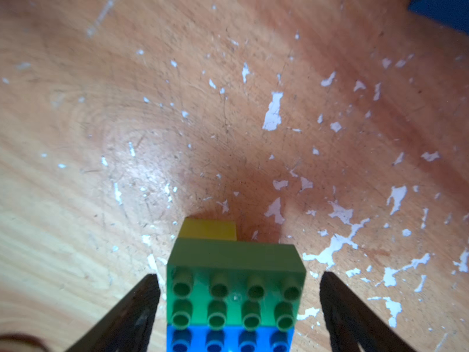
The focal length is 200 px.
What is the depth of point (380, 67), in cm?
10.7
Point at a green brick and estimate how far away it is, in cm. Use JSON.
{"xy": [236, 292], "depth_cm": 8.9}
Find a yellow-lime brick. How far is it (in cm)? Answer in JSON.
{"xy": [209, 229], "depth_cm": 11.3}
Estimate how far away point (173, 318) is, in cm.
8.5
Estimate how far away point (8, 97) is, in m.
0.100
